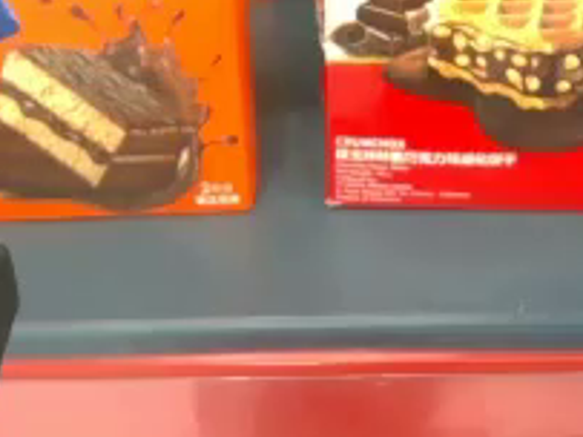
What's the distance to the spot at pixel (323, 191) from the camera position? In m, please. 0.323
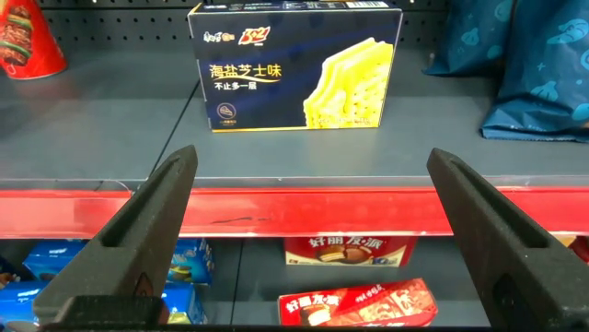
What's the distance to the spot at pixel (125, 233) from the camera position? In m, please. 0.080
